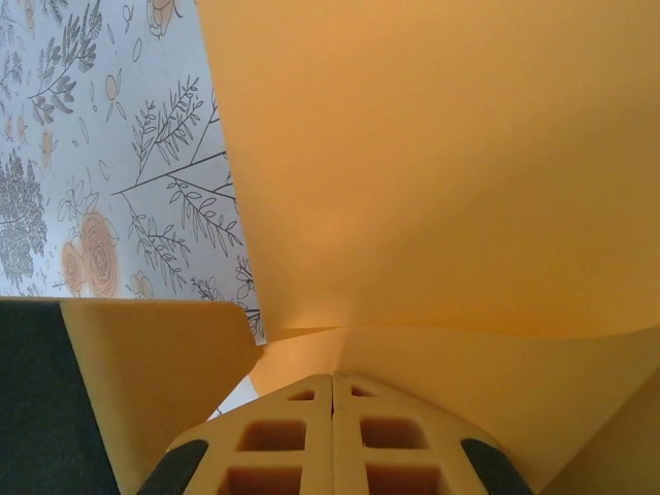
Q1. Please report the distance between the lens and the spot at x=203, y=255. Tell me briefly.
A1. Depth: 12.6 centimeters.

Q2. In this photo, does the sheet @ x=443, y=155 lie less than 3 centimeters from the point the shot was taken from? Write 1 for yes and 0 for no.
A2. 0

Q3. Which object, the spot at x=461, y=87 or the spot at x=227, y=164, has more distance to the camera? Answer in a sentence.
A3. The spot at x=227, y=164 is more distant.

Q4. What's the 3D distance the spot at x=238, y=127 to the sheet @ x=443, y=155? Tell me briefly.
A4. Estimated: 5.8 centimeters.

Q5. For this photo, is the spot at x=238, y=127 or the spot at x=372, y=56 closer to the camera? Answer in a sentence.
A5. That's the spot at x=372, y=56.

Q6. Depth to the spot at x=458, y=93, please. Tell me briefly.
A6. Maybe 6.6 centimeters.

